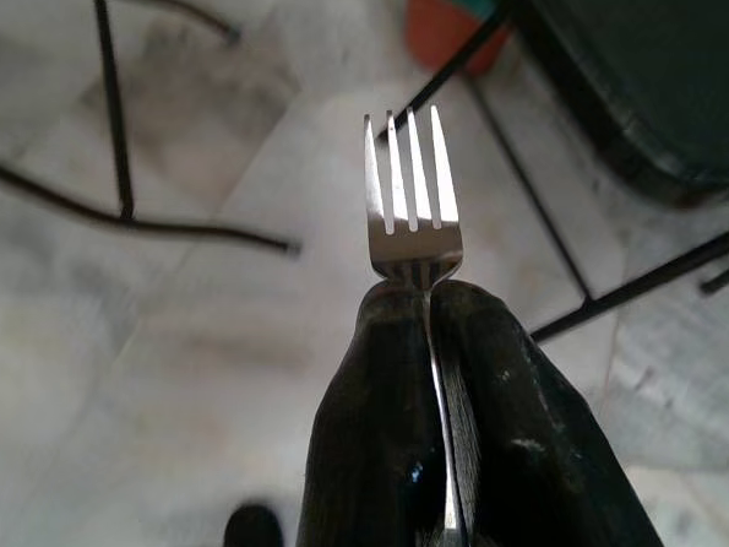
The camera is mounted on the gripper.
For this image, determine the depth of the fork at pixel x=415, y=245. (Unit: mm) Number only.

112

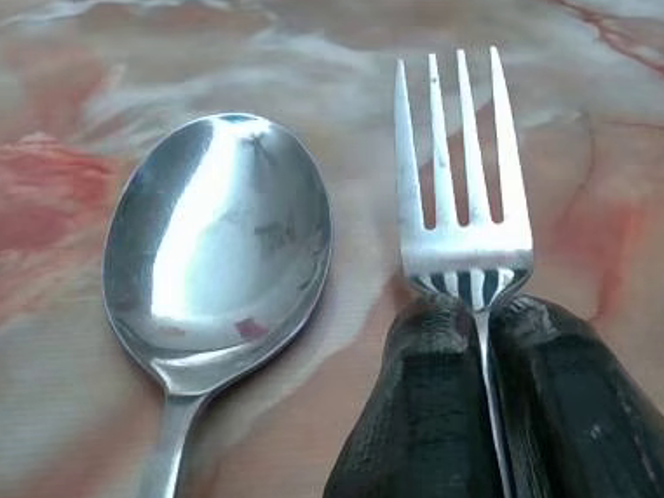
For this image, determine the depth of the spoon at pixel x=208, y=277. (Unit: mm) Number only.

110

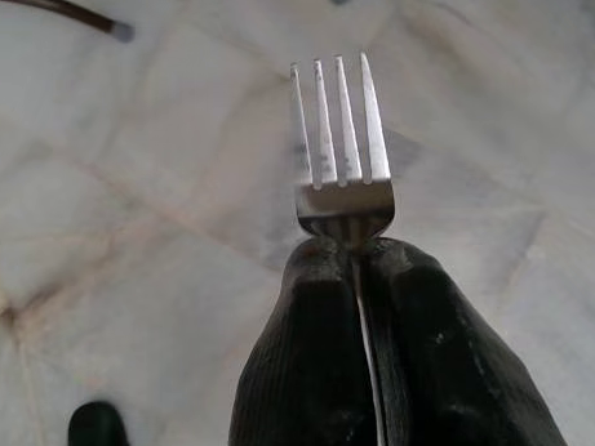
For this image, determine the depth of the marble floor at pixel x=559, y=174. (Unit: mm) Number only.

659

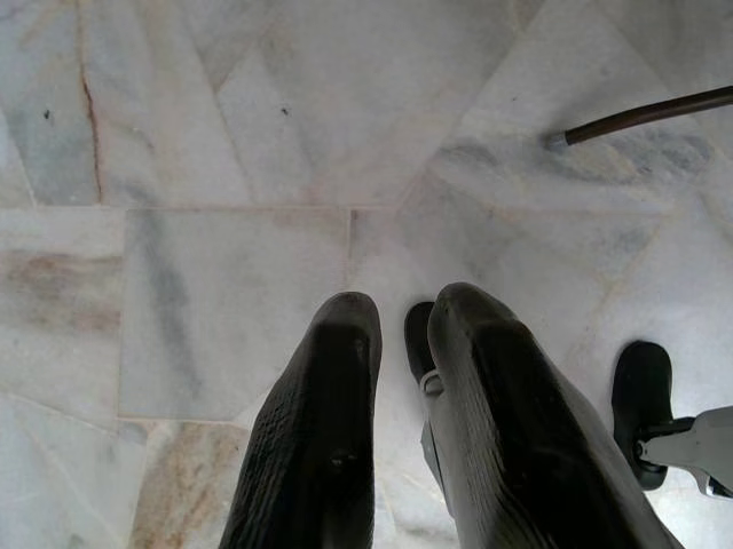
For this image, determine the depth of the marble floor at pixel x=230, y=172. (Unit: mm) Number only.

688

